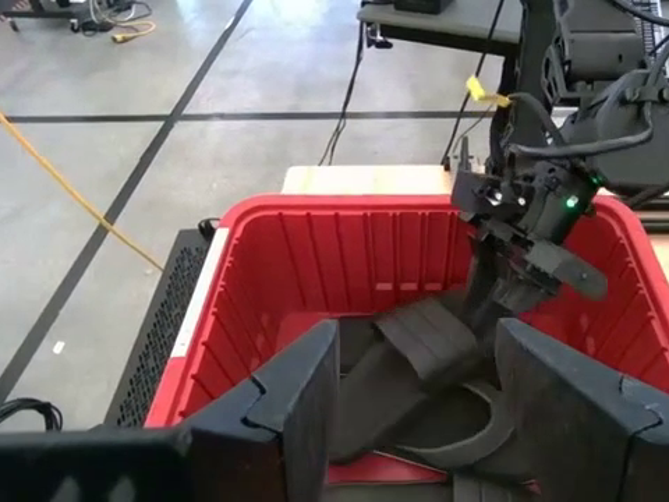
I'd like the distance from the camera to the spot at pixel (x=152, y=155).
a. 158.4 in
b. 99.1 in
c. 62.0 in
b.

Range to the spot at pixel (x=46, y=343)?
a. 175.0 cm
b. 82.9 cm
a.

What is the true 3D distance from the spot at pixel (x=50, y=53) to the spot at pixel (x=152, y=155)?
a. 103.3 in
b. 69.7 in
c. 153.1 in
b.

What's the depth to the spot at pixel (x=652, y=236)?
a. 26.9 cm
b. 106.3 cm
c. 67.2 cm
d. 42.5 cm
c.

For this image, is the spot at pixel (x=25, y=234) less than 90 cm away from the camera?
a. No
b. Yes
a.

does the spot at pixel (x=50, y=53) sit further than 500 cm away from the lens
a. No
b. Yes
a.

